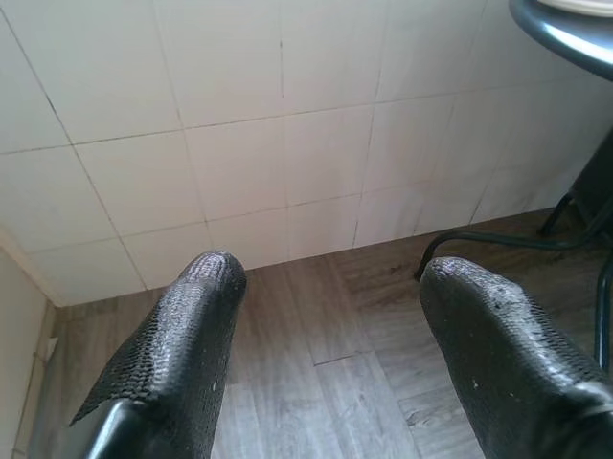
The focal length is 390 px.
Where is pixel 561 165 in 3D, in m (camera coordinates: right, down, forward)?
(0.683, -0.182, 1.035)

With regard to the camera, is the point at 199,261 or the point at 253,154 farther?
the point at 253,154

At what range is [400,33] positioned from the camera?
0.65 metres

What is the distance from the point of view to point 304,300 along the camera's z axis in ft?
3.03

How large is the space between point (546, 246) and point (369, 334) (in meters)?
0.41

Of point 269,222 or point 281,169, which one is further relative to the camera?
point 269,222

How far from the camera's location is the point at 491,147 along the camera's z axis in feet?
3.00

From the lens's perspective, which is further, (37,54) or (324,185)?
(324,185)

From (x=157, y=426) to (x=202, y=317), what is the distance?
0.02 meters

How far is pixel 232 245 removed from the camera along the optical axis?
3.004 feet

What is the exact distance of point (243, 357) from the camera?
32.62 inches

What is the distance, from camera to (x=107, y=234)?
31.33 inches

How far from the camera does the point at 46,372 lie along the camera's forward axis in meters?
0.82

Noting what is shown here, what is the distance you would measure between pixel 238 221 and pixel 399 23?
0.50 m

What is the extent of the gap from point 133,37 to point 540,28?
21.02 inches

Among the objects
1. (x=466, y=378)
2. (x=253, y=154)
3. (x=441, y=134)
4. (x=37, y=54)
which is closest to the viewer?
(x=466, y=378)

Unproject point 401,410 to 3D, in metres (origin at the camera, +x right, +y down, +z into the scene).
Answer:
(0.182, 0.351, 0.759)

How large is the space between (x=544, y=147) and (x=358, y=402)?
2.506 feet

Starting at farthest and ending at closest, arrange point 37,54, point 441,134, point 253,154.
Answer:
1. point 441,134
2. point 253,154
3. point 37,54

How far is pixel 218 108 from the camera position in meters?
0.66

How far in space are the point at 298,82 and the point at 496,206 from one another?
717 mm

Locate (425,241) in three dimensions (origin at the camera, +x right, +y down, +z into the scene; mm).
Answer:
(318, 25, 1055)

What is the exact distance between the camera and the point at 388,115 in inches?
30.28
